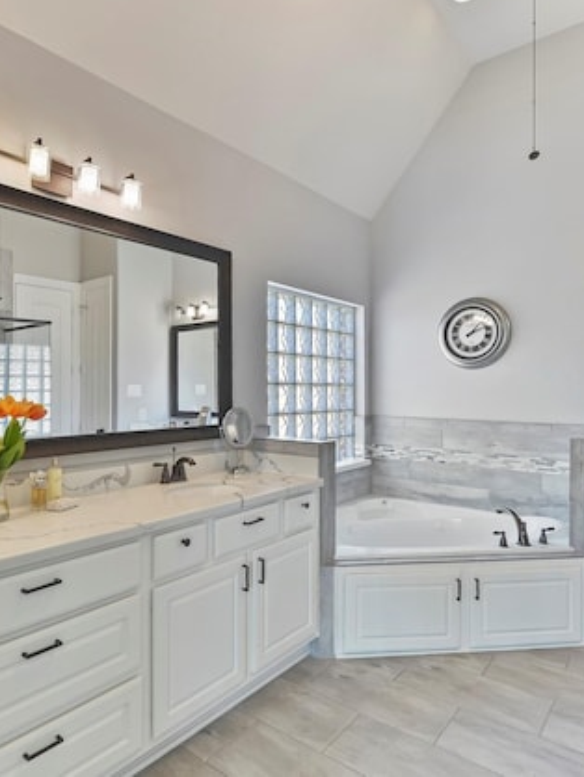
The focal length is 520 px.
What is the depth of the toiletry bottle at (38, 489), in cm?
199.9
